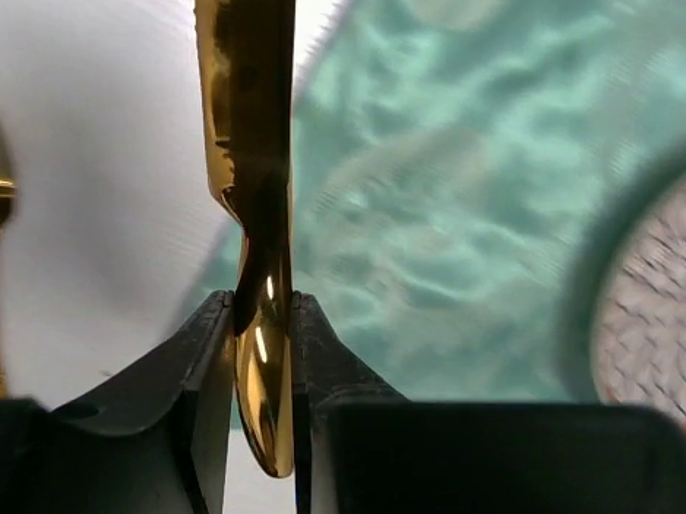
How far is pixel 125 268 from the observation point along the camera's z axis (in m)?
0.268

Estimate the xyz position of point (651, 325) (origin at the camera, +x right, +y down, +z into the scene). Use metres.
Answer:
(0.199, 0.044, 0.394)

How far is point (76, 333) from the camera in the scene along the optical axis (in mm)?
273

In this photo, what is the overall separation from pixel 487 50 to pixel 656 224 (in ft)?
0.519

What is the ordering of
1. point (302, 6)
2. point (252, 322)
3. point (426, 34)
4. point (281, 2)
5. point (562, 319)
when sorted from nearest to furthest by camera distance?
1. point (281, 2)
2. point (252, 322)
3. point (302, 6)
4. point (426, 34)
5. point (562, 319)

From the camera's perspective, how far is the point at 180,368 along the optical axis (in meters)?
0.091

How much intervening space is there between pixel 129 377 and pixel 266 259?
0.056 meters

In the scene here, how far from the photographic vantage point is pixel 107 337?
0.279 m

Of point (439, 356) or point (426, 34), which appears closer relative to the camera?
point (426, 34)

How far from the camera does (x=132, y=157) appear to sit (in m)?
0.250

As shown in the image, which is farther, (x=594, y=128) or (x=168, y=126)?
(x=594, y=128)

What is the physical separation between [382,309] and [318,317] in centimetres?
19.9

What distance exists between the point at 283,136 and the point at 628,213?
0.962 ft

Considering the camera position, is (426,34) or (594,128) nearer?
(426,34)

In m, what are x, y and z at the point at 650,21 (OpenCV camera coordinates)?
(0.156, -0.121, 0.305)

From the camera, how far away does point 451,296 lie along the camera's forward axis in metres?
0.332

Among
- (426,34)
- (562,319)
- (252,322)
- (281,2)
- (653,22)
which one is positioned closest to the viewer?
(281,2)

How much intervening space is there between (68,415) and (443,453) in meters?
0.058

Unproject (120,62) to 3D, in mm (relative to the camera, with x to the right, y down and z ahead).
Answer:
(-95, -83, 234)

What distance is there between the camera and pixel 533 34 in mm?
288

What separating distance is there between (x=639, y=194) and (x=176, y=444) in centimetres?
34.7

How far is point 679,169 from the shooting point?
1.153 ft

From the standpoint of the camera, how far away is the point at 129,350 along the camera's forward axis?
285 millimetres
